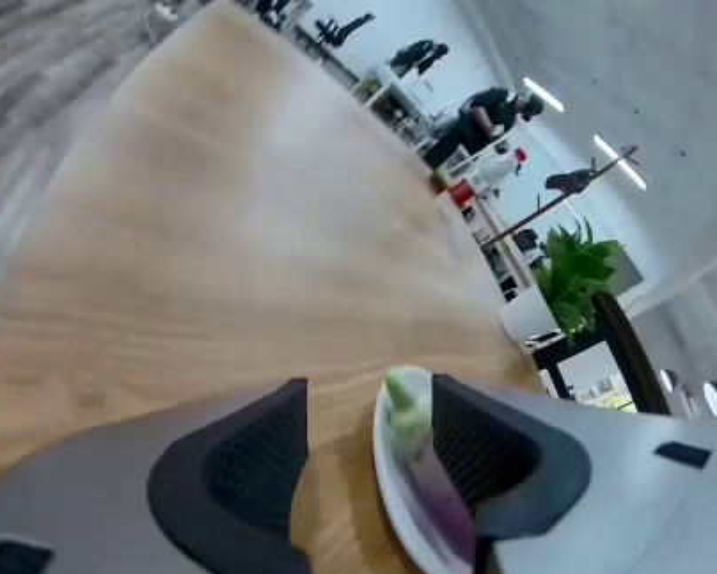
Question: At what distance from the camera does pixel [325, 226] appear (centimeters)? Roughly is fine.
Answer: I'd estimate 21 cm.

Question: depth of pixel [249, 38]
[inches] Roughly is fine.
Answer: Maybe 10 in.

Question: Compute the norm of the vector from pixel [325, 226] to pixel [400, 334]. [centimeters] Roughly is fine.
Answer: About 11 cm apart.

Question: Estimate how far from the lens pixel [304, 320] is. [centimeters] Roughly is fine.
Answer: Around 15 cm.

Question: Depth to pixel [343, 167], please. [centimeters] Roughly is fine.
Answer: It's 29 cm away.

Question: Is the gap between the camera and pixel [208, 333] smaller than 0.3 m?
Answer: yes

